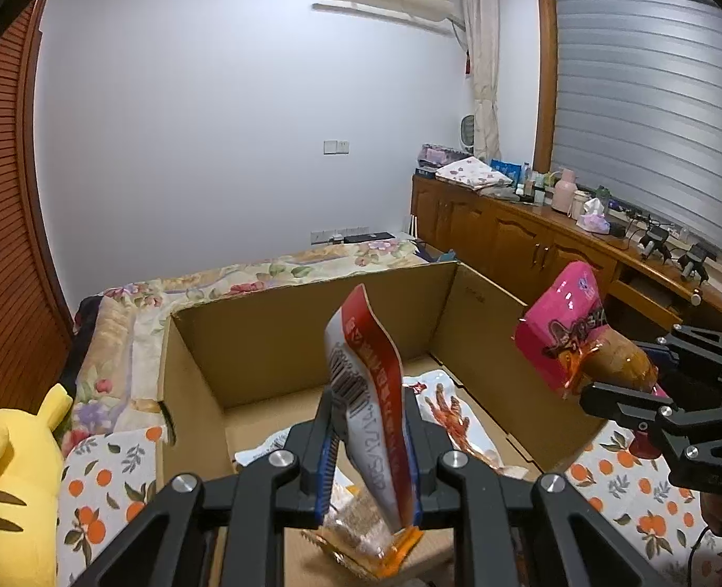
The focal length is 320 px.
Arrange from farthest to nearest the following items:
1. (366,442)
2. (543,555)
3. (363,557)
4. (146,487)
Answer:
(146,487)
(363,557)
(366,442)
(543,555)

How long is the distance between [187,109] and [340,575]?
6.516 feet

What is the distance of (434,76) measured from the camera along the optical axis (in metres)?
1.864

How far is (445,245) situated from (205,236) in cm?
151.2

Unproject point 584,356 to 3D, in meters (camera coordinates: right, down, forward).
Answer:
(0.109, 0.029, 0.128)

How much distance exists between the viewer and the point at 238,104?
150.9 centimetres

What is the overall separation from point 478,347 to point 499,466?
0.425 feet

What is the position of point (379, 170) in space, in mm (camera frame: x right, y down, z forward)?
(121, -837, 2071)

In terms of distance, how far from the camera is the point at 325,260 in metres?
1.314

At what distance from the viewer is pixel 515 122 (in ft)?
5.491

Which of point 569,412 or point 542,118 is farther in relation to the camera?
point 542,118

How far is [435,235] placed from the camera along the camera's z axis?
2103 mm

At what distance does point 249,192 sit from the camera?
178.9 cm

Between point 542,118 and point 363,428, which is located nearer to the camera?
point 363,428

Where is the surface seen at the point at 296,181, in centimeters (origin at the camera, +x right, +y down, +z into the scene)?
(-40.1, -69.7, 188.4)

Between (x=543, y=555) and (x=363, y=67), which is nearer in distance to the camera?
(x=543, y=555)

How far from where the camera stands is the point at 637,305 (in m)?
0.910

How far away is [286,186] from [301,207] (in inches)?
6.77

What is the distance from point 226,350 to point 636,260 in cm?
136.0

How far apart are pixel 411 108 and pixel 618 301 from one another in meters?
1.737

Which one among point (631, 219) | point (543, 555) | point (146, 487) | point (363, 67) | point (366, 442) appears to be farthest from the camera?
point (363, 67)

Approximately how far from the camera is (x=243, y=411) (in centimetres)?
30.0

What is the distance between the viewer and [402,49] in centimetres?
168.9
